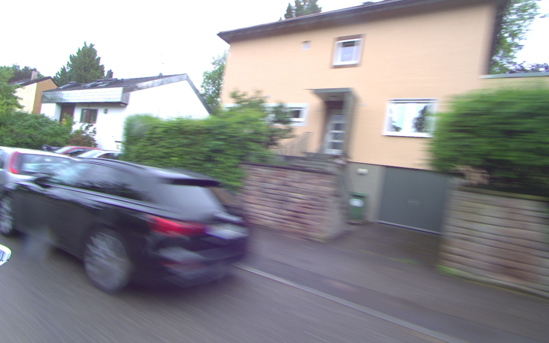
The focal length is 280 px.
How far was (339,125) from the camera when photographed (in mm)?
12700

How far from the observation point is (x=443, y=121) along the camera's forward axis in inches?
220

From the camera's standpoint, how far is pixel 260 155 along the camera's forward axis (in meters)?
8.79

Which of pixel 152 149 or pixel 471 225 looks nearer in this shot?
pixel 471 225

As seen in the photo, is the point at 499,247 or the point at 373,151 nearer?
the point at 499,247

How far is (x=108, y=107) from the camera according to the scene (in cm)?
2275

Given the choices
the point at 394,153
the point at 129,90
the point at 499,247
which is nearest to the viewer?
the point at 499,247

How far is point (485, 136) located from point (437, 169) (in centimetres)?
175

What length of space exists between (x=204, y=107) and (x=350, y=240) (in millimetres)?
23616

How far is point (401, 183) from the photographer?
35.7ft

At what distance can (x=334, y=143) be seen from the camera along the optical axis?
425 inches

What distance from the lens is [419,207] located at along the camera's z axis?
10.5 meters

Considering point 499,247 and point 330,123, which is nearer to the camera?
point 499,247

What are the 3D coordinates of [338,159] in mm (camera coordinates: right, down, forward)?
(2416, -748, 10887)

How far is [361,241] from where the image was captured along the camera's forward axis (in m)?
7.97

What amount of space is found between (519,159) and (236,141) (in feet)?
21.7

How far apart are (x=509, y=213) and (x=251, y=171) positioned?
234 inches

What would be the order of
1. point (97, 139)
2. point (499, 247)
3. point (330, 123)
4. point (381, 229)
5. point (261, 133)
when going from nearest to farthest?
point (499, 247)
point (261, 133)
point (381, 229)
point (330, 123)
point (97, 139)

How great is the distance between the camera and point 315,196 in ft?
23.6

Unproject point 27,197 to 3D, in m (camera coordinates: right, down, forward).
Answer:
(-3.74, 0.27, 4.24)

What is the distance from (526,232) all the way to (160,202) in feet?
20.1

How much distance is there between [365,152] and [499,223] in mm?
6632

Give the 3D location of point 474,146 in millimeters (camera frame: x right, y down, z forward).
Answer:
(3730, -598, 5302)
